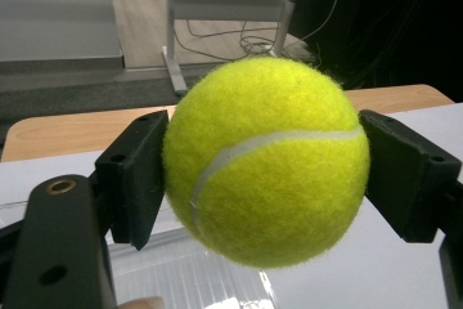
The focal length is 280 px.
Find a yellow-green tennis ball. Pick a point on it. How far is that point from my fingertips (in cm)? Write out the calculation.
Where the fingertips would meet: at (256, 142), depth ~ 10.8 cm
Yellow-green tennis ball: at (265, 148), depth ~ 7.6 cm
Forward = object depth - fingertip depth = 7.6 - 10.8 = -3.2 cm
Right of the fingertips ~ 0.1 cm
Down from the fingertips ~ 0.3 cm
Straight-line distance = sqrt(forward**2 + right**2 + down**2) = sqrt((-3.2)**2 + 0.1**2 + 0.3**2) = 3.2 cm
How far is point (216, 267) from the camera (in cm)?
24.6
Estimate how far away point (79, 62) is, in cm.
154.3
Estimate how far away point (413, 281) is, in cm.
27.0
